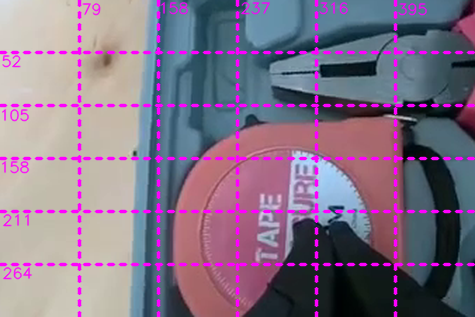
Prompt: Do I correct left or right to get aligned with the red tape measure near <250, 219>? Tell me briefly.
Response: Hmm, left.

